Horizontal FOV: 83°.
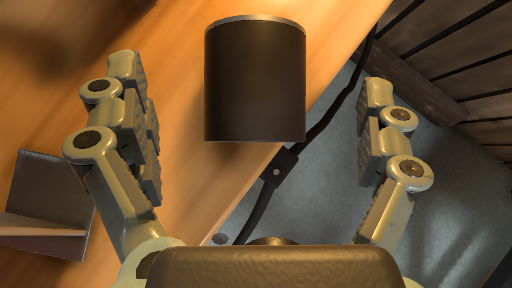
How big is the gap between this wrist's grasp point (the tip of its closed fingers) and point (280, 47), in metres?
0.04

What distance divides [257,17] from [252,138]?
0.228 ft

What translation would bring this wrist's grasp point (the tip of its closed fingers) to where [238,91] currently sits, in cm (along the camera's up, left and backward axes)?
(0.6, 1.0, -2.3)

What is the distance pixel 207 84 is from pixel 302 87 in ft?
0.20

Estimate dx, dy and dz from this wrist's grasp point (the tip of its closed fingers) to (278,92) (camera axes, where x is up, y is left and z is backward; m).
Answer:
(0.005, -0.013, -0.025)

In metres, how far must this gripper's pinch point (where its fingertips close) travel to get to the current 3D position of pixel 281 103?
0.03

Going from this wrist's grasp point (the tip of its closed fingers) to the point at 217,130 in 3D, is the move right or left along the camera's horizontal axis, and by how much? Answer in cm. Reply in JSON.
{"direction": "left", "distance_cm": 2.3}

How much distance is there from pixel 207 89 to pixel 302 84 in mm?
60

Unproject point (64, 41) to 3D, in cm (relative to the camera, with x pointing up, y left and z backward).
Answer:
(8.3, 15.6, -23.4)

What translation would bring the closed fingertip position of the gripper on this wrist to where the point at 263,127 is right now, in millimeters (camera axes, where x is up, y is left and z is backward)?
(-15, -4, -22)

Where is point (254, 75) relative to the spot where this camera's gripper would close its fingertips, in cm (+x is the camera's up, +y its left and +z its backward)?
(1.5, 0.1, -2.1)

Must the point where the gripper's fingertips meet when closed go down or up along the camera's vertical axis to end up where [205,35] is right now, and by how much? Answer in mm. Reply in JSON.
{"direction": "up", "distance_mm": 46}

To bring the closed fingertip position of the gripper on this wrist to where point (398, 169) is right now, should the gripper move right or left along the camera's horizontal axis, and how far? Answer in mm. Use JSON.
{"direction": "right", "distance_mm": 47}

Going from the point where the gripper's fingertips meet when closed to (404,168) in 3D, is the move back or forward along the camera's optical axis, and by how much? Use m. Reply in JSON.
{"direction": "back", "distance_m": 0.048}

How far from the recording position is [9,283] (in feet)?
0.77

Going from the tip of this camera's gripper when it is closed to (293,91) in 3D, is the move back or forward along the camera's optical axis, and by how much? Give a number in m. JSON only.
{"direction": "forward", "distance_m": 0.031}

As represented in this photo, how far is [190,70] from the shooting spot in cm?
23.6

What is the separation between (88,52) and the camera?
23.4 cm

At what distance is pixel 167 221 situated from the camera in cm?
23.6

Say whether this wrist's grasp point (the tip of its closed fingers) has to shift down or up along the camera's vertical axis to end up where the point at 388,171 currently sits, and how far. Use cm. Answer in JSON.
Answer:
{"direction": "down", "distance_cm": 3.4}
